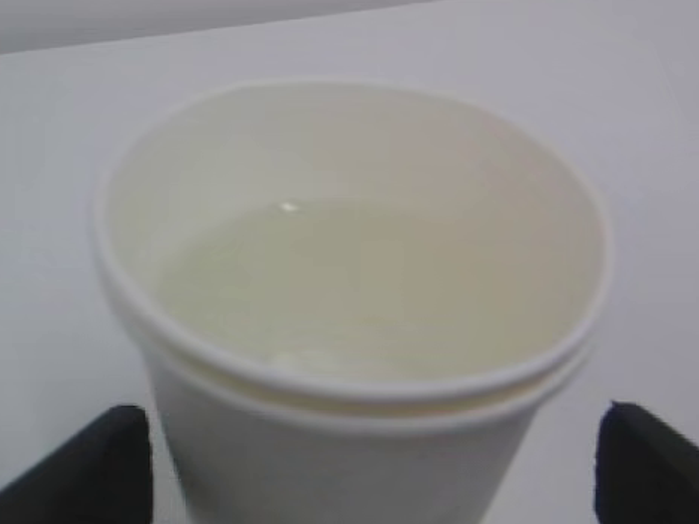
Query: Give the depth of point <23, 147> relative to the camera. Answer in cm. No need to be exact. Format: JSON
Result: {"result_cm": 27}
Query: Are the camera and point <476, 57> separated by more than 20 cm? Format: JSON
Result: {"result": true}
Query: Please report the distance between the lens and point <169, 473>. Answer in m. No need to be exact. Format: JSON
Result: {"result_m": 0.16}
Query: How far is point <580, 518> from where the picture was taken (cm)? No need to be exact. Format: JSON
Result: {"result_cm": 16}
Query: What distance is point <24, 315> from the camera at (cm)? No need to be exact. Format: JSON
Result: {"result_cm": 20}
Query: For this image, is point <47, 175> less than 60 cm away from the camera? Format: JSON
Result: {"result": true}
